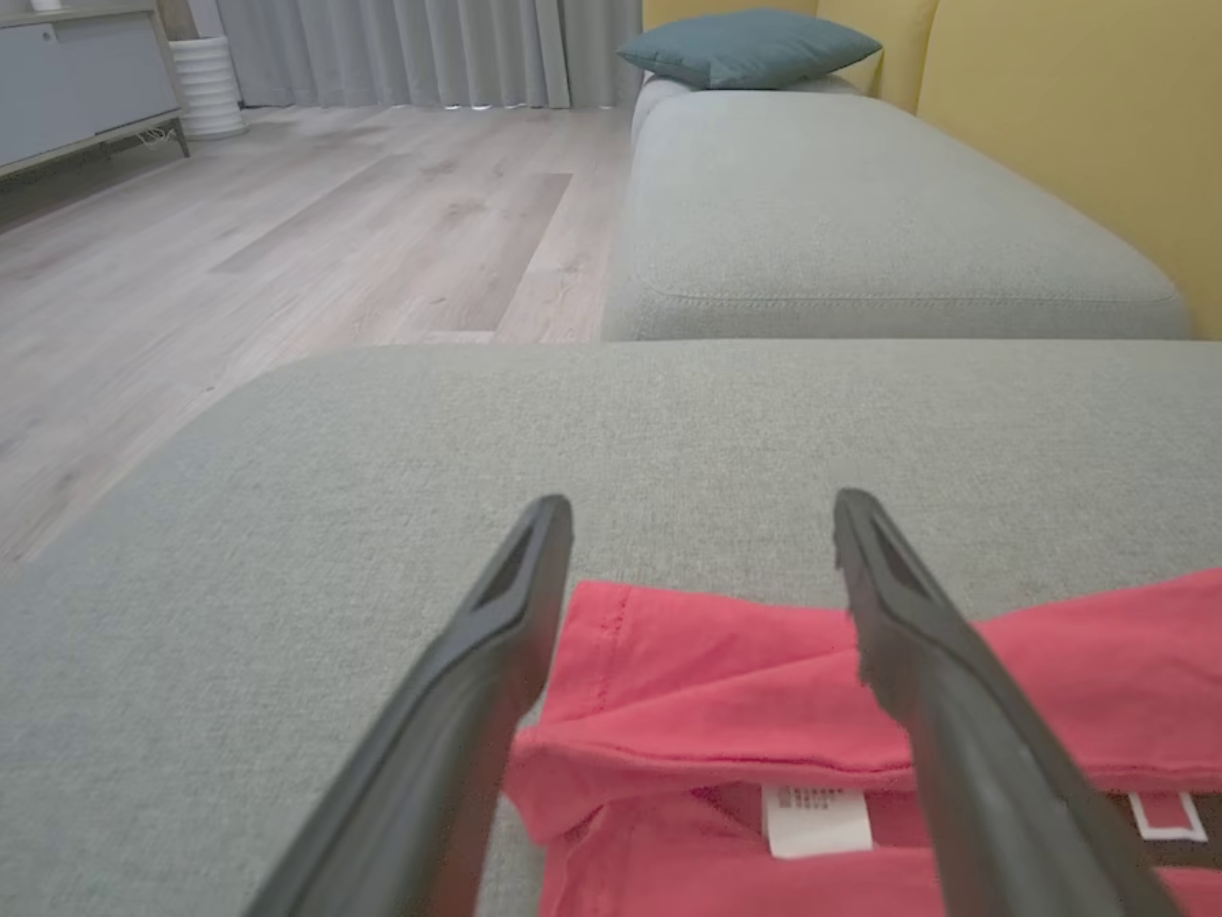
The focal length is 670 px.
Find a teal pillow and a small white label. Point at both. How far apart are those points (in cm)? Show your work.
Teal pillow: pixel (757, 48), depth ≈ 148.7 cm
Small white label: pixel (817, 816), depth ≈ 16.8 cm
Difference in the image plane ≈ 101.5 cm
Depth difference = 148.7 - 16.8 = 131.9 cm
Distance = √(difference in the image plane² + depth difference²) = √(101.5² + 131.9²) = 166.4 cm
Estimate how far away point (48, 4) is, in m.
2.060
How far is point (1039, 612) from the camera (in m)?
0.204
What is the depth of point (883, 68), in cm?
160.3
